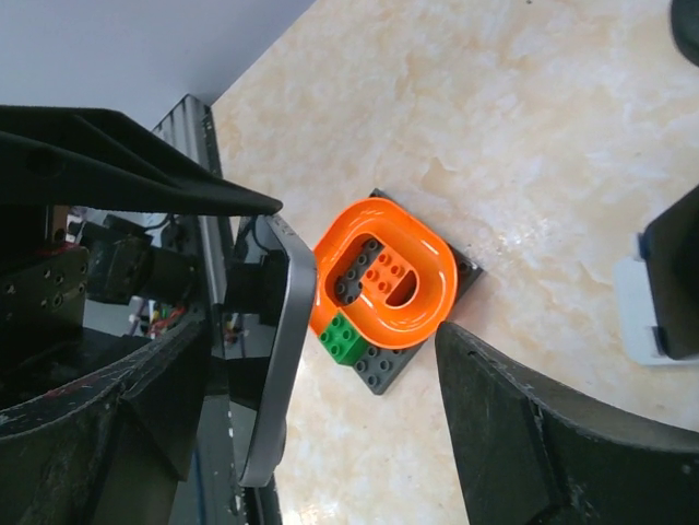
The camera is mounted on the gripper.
Find the distance between the point at (622, 196) and the camera. (Unit: millimetres)
=> 311
Quick one: depth of the point at (613, 346), in millimetres?
=> 291
Give me the range from the camera to the point at (298, 448). (Unit: millimetres)
=> 413
what depth is the point at (672, 226) at
(Unit: millimetres)
=> 228
Depth reading at the point at (322, 106), in millimetres?
=> 515
